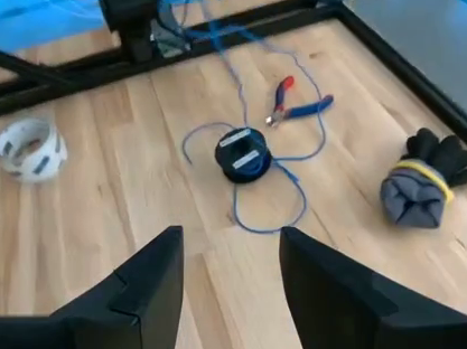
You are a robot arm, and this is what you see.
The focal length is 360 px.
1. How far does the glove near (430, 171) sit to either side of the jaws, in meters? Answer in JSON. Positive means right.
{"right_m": 0.247}
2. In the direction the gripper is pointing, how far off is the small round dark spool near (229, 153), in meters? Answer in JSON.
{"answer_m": 0.341}
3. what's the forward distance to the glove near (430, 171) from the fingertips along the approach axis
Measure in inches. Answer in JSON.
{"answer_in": 11.2}
